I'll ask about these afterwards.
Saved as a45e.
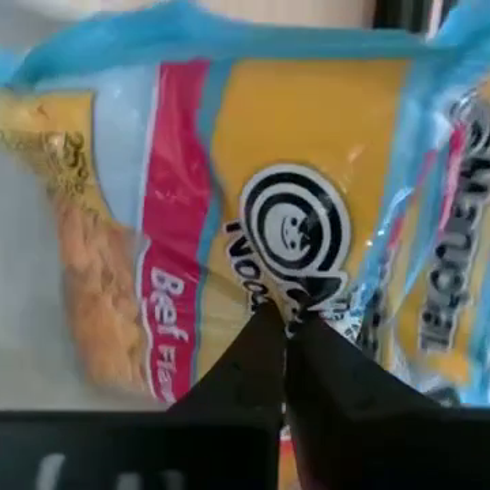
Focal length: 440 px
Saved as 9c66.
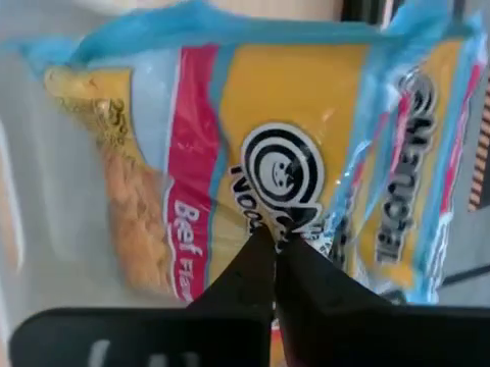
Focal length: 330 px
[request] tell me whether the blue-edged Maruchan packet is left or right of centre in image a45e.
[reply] right
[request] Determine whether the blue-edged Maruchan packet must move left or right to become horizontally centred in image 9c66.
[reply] left
